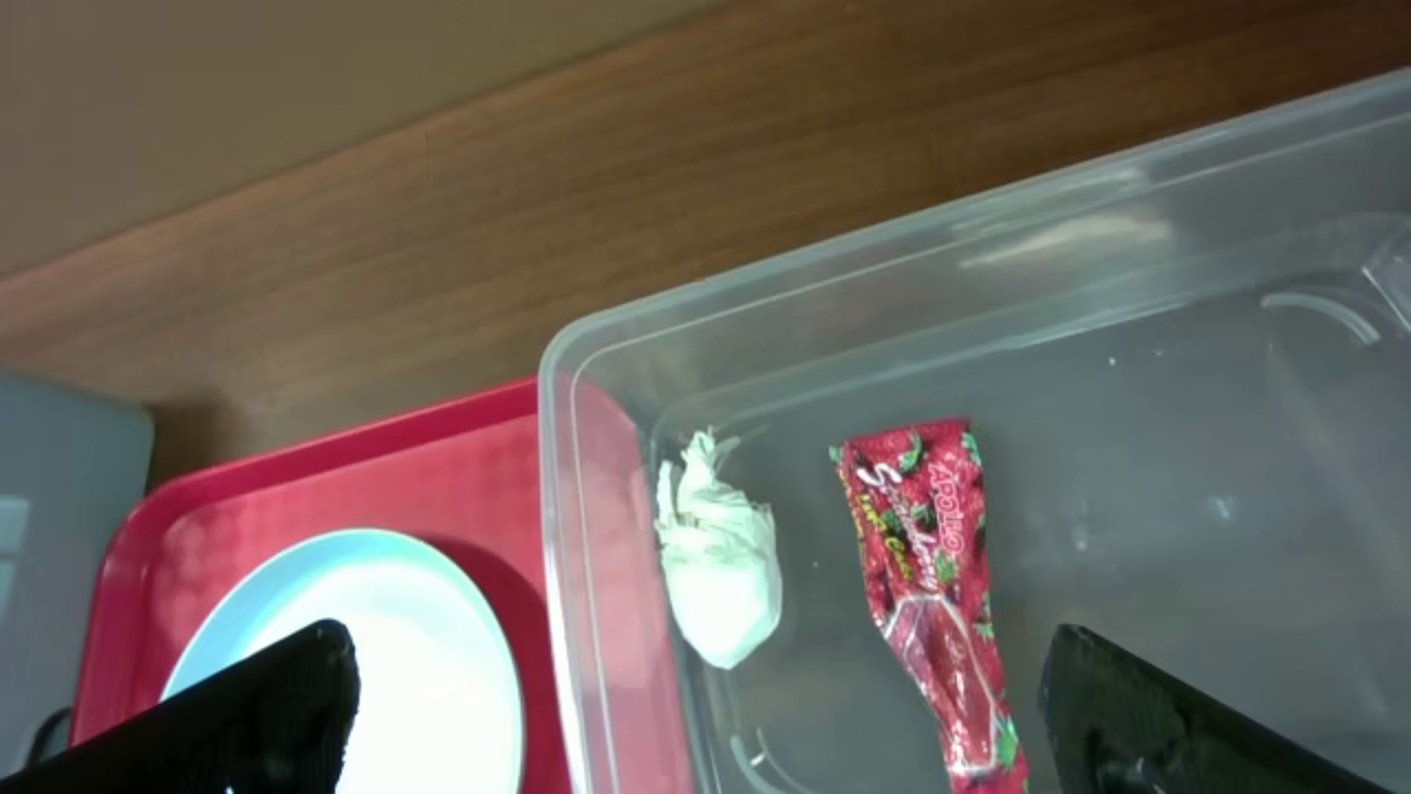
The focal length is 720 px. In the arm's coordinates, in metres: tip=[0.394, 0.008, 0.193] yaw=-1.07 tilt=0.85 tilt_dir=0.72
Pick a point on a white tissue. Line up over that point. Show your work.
White tissue: at (713, 528)
Spot straight below the gripper: (819, 681)
Offset right in the picture ~ -0.035 m
Offset up in the picture ~ 0.055 m
Picture right, in the arm's axes = (cos(yaw), sin(yaw)) = (cos(-1.07), sin(-1.07)) = (0.480, -0.877)
Picture up, in the arm's axes = (-sin(yaw), cos(yaw)) = (0.877, 0.480)
Move = offset right * picture right + offset up * picture up = -0.035 * (0.480, -0.877) + 0.055 * (0.877, 0.480) = (0.031, 0.057) m
Target = tip + move = (0.394, 0.008) + (0.031, 0.057) = (0.425, 0.065) m
Distance to move = sqrt(0.031**2 + 0.057**2) = 0.065 m
Lined up to begin with (within 0.02 m)? 0.065 >= 0.02, so no
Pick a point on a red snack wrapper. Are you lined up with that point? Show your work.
Red snack wrapper: at (909, 470)
Spot straight below the gripper: (819, 681)
Offset right in the picture ~ 0.040 m
Offset up in the picture ~ 0.077 m
Picture right, in the arm's axes = (cos(yaw), sin(yaw)) = (cos(-1.07), sin(-1.07)) = (0.480, -0.877)
Picture up, in the arm's axes = (-sin(yaw), cos(yaw)) = (0.877, 0.480)
Move = offset right * picture right + offset up * picture up = 0.040 * (0.480, -0.877) + 0.077 * (0.877, 0.480) = (0.087, 0.002) m
Target = tip + move = (0.394, 0.008) + (0.087, 0.002) = (0.481, 0.010) m
Distance to move = sqrt(0.087**2 + 0.002**2) = 0.087 m
Lined up (within 0.02 m)? 0.087 >= 0.02, so no
